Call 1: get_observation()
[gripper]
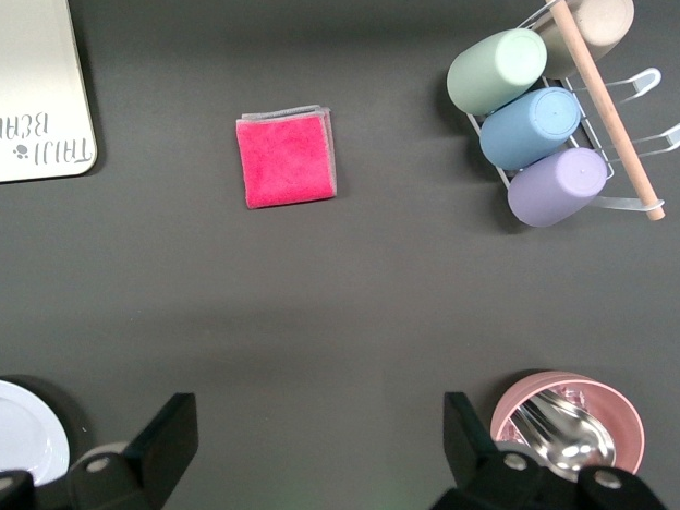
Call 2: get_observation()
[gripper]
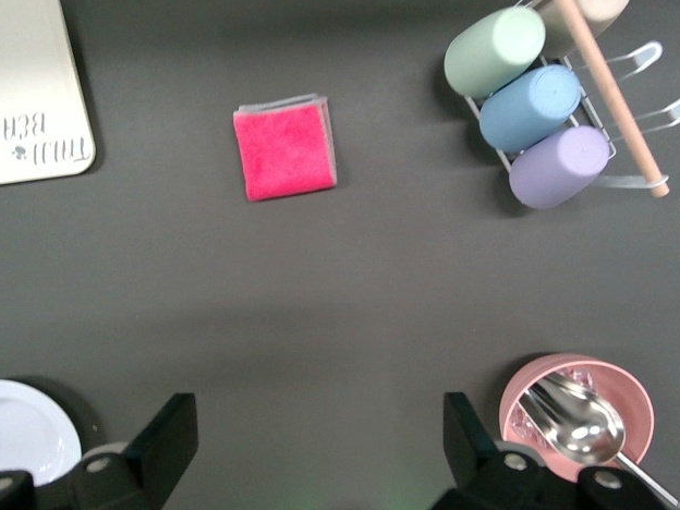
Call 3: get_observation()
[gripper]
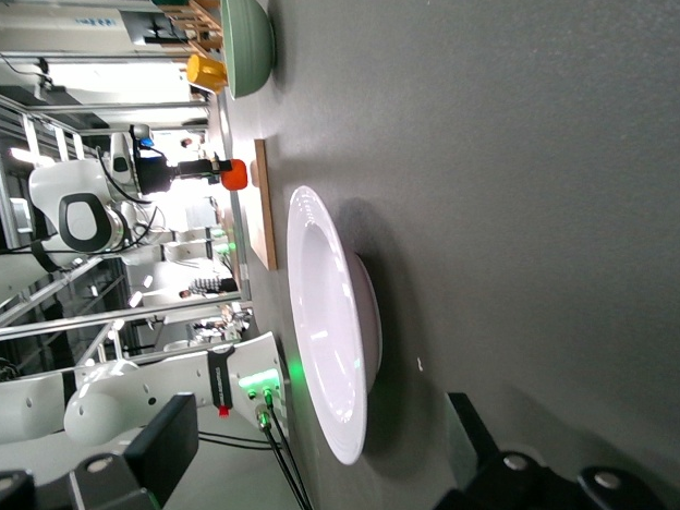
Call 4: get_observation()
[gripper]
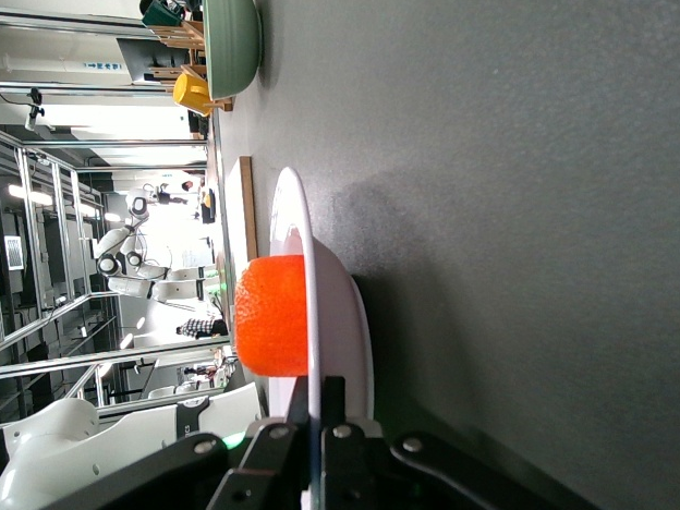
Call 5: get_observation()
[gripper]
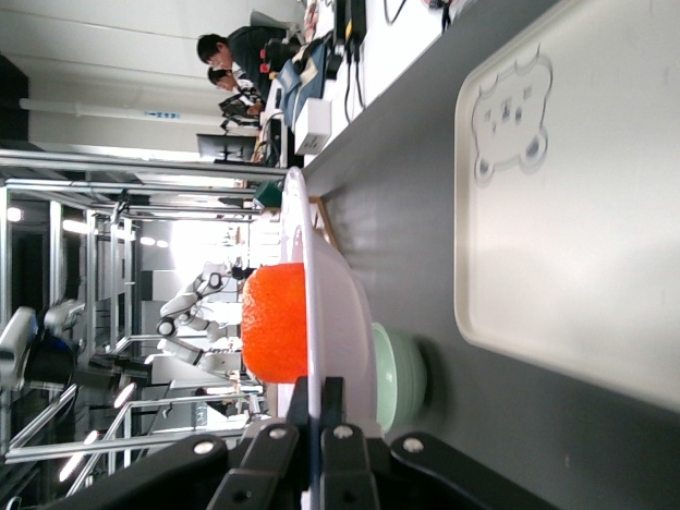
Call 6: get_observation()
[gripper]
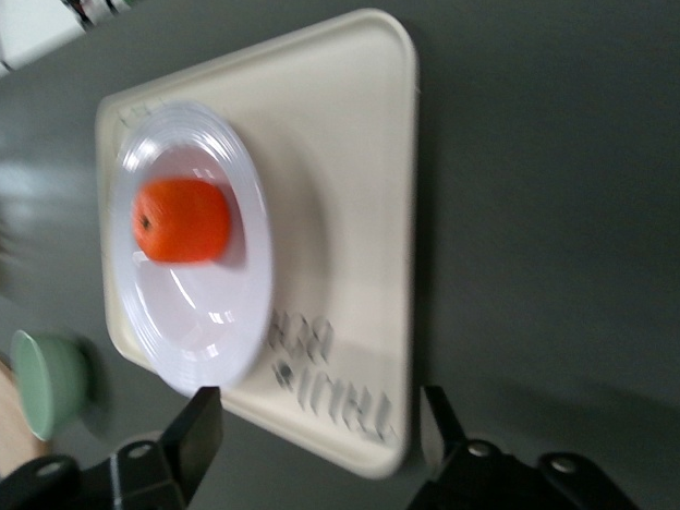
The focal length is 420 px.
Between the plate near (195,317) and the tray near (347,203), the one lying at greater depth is the plate.
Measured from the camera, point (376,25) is 227 millimeters away.
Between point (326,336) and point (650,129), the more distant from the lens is point (326,336).
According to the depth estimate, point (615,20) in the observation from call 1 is 384 millimeters from the camera.
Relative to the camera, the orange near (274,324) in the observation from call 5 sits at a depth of 185 millimeters.
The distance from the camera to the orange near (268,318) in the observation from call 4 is 180 millimeters.
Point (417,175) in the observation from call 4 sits 151 millimeters from the camera.
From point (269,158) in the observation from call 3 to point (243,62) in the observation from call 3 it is 192 millimeters.
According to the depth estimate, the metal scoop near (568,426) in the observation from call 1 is 567 millimeters from the camera.
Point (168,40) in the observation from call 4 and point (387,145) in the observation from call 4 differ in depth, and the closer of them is point (387,145) in the observation from call 4.
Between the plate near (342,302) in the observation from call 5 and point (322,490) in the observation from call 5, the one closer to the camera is point (322,490) in the observation from call 5.
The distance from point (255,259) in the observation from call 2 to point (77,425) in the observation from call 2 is 394 millimeters.
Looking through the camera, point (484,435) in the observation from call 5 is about 407 millimeters away.
